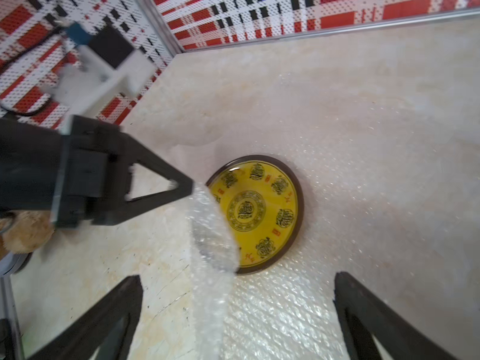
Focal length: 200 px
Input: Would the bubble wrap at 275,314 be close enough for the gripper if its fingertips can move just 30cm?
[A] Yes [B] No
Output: A
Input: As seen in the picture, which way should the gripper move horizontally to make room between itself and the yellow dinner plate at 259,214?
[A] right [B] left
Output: B
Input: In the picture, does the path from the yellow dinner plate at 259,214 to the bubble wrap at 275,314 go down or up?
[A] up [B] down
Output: B
